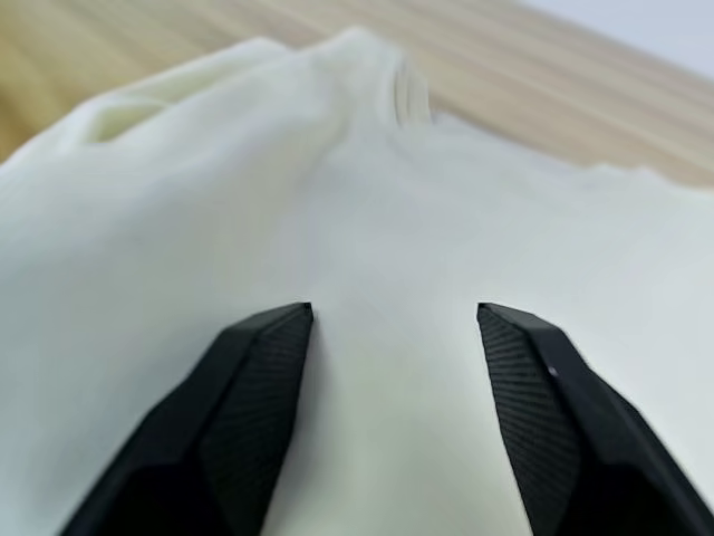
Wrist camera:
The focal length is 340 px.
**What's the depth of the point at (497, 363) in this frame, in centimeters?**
Roughly 8.6 cm

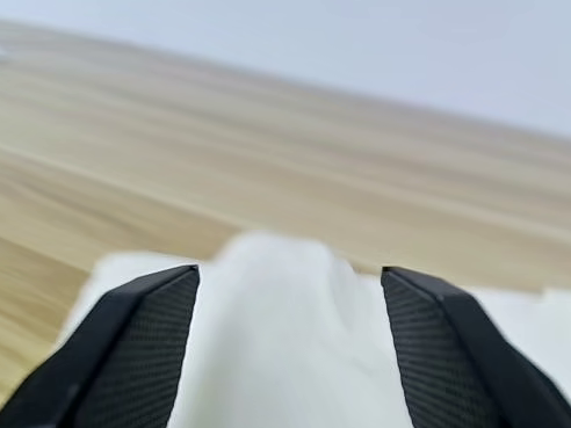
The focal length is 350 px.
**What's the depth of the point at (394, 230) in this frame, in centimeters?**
Roughly 24.9 cm

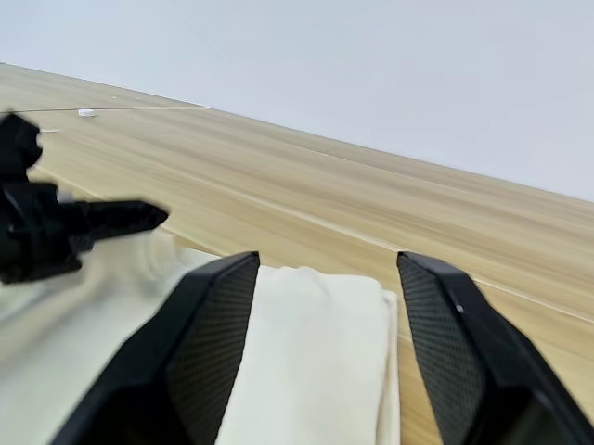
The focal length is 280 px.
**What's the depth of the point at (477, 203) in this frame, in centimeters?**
Roughly 42.9 cm

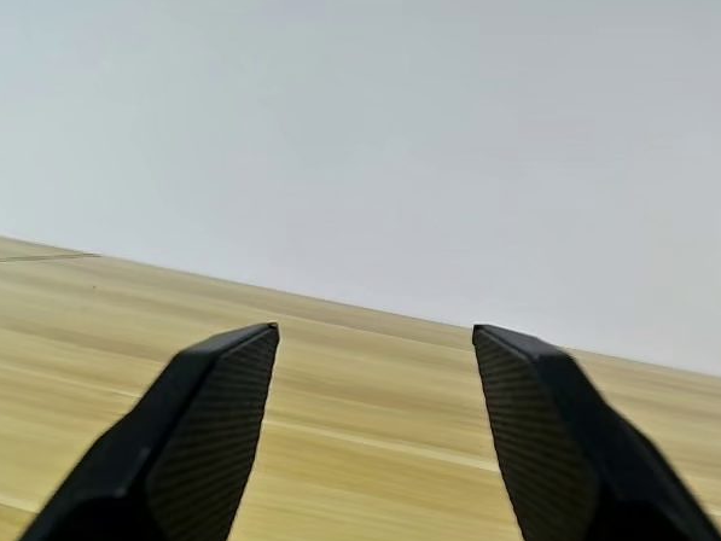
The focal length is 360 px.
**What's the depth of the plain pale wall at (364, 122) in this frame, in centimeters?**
Roughly 50.4 cm

